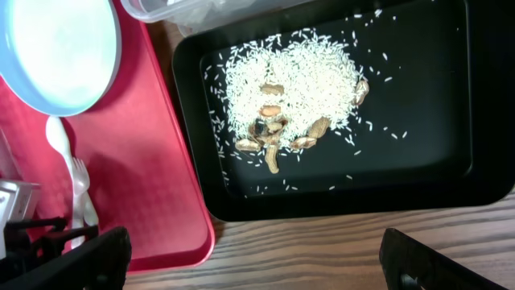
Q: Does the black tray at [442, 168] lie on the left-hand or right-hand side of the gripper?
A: right
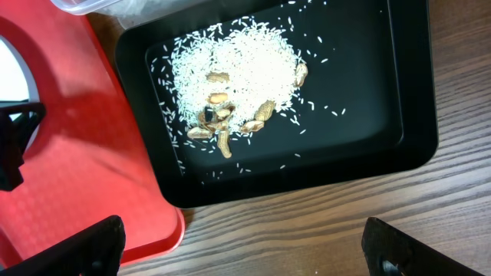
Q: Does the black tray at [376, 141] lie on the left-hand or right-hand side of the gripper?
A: right
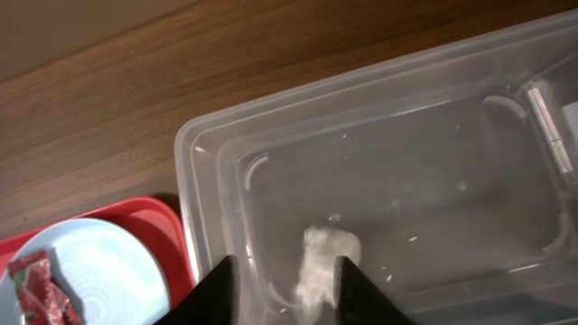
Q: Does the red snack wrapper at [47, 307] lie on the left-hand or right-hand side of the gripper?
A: left
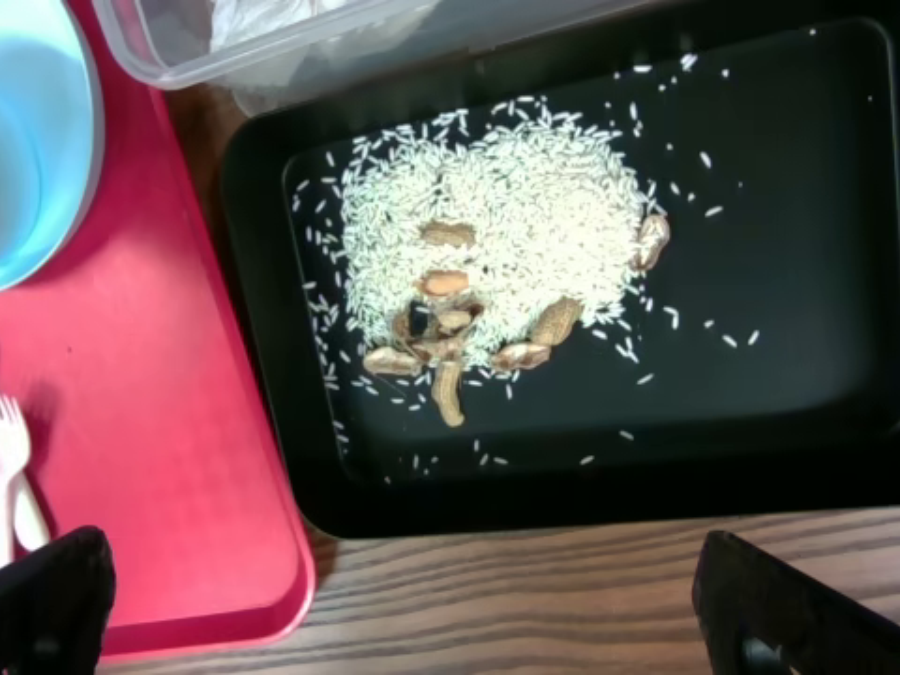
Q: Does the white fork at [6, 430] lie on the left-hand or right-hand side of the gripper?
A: left
